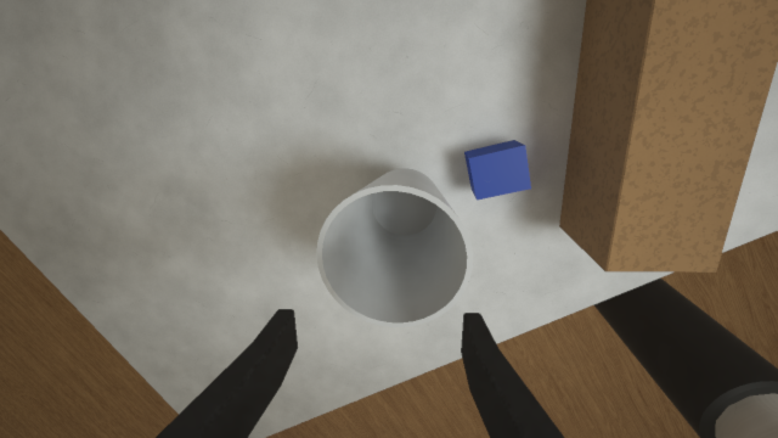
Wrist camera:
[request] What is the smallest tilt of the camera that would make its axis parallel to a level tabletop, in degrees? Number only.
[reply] 70
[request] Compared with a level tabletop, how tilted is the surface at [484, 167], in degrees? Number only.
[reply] 0
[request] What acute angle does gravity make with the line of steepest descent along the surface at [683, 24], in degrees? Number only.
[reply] 90
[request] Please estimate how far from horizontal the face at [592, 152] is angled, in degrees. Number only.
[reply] 90
